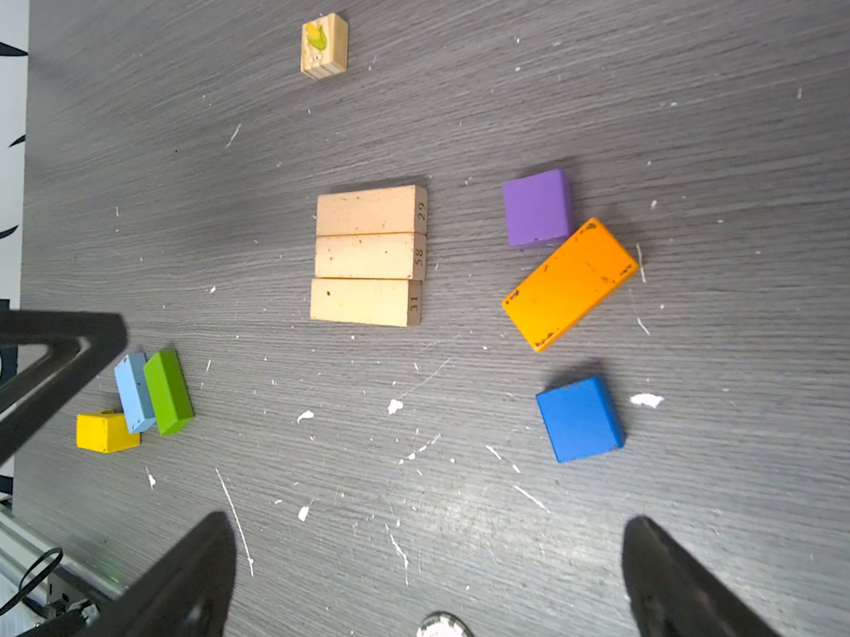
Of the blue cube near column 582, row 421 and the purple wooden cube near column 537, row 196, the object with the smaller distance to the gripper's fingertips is the blue cube.
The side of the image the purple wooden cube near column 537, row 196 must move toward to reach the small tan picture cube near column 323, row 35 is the left.
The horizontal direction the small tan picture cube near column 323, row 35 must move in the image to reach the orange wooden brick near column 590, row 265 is right.
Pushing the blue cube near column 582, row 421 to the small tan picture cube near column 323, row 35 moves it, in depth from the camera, farther
